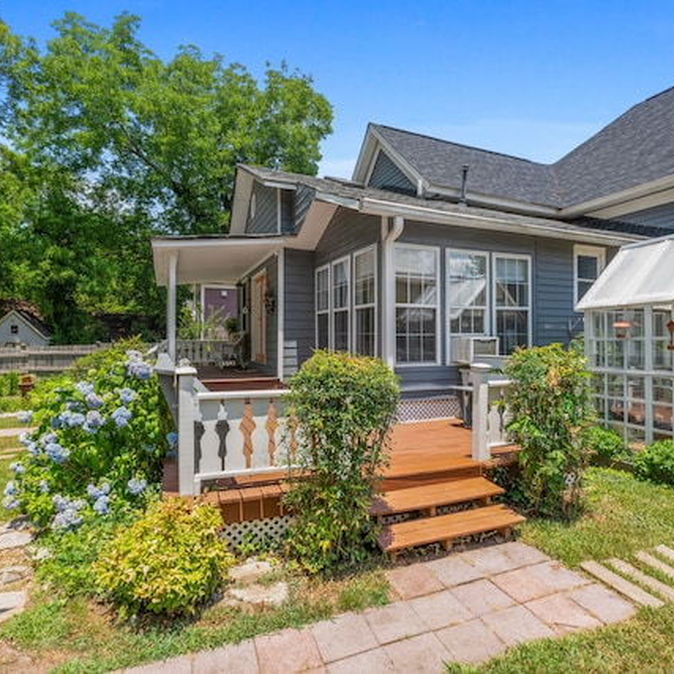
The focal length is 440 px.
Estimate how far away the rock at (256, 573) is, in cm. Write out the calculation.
Edge pixels: (231, 582), (275, 564)
Physical size ~ 36.6 cm
Size in the image = sqrt((275 - 231)**2 + (582 - 564)**2) = 48 px
Depth = focal length * physical size / size in the image = 440 * 36.6 / 48 = 335.5 cm
